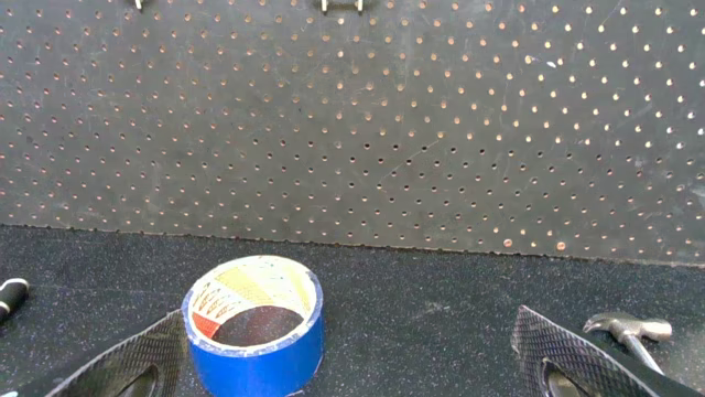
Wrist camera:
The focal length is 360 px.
Q: If a cloth is pulled across the picture starting from the right edge, which gets covered first: the hammer at pixel (x=628, y=329) or the tape roll at pixel (x=268, y=368)?
A: the hammer
Q: If the image were flipped top-to-bottom, would the hammer at pixel (x=628, y=329) lie to the right or left of the tape roll at pixel (x=268, y=368)?
A: right
Q: To push the pegboard at pixel (x=474, y=126) aside, should the gripper travel along the left or right part of the frame?
A: right
Q: Suppose two copies of the pegboard at pixel (x=474, y=126) slid sideways at the same speed in opposite directions. Which way, right or left, is the one that exits the photo first going?
A: right
